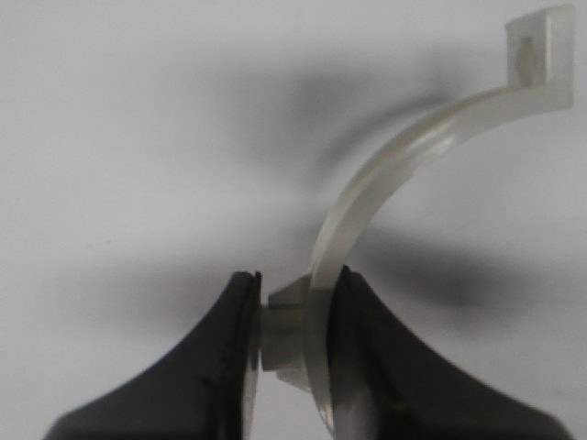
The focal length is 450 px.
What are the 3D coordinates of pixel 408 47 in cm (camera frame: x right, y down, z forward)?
(4.0, -5.3, 15.8)

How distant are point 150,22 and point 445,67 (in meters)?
0.103

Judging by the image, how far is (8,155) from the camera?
0.162 metres

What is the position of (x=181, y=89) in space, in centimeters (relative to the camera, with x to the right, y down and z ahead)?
(-4.0, -3.9, 15.9)

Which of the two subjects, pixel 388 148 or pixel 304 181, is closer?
pixel 388 148

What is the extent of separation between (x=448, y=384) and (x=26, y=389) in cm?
17.0

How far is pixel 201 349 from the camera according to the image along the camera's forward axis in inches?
3.21

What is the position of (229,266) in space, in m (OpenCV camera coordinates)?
(-0.024, 0.025, 0.169)

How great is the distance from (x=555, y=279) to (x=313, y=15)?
13.2 cm

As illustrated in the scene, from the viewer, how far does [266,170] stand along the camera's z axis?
164 millimetres

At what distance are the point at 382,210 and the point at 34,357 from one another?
143mm

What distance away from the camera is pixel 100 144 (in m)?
0.162

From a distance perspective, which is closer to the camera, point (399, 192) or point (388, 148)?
point (388, 148)

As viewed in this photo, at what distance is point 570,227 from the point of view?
0.169 meters

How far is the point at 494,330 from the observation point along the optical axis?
17.4cm

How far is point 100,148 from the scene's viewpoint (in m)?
0.162

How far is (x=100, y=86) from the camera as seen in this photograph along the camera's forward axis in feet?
0.521

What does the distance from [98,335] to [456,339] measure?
0.136 m

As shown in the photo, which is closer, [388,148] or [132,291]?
[388,148]

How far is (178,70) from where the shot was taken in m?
0.158

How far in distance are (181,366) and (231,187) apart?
9.5 cm
